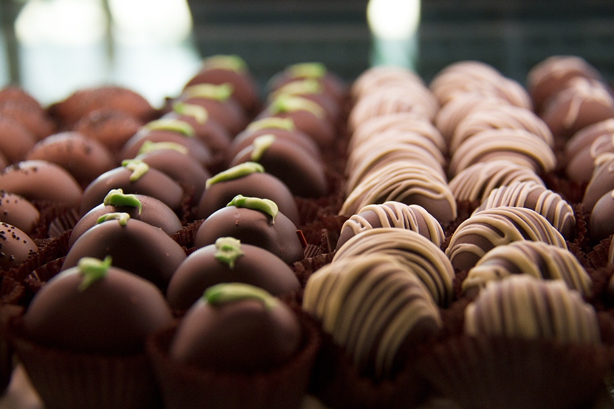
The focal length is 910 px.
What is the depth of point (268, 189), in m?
0.279
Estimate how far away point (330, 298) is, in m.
0.213
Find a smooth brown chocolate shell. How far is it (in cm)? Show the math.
Pixel: (221, 271)
Edge pixels: (169, 282), (290, 269)
Size in pixels = √((290 - 169)² + (282 - 269)²) = 122 px
Actual size ≈ 3.0 cm
Depth = focal length · actual size / size in pixels = 910 · 3.0 / 122 = 22.4 cm
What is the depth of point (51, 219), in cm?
29.5
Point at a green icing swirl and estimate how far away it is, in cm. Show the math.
Pixel: (237, 294)
Edge pixels: (204, 293), (276, 298)
Size in pixels = √((276 - 204)² + (298 - 293)²) = 72 px
Actual size ≈ 1.6 cm
Depth = focal length · actual size / size in pixels = 910 · 1.6 / 72 = 20.2 cm
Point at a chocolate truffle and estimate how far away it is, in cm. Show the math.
Pixel: (96, 310)
Edge pixels: (24, 314), (167, 306)
Size in pixels = √((167 - 24)² + (314 - 306)²) = 143 px
Actual size ≈ 3.3 cm
Depth = focal length · actual size / size in pixels = 910 · 3.3 / 143 = 21.0 cm
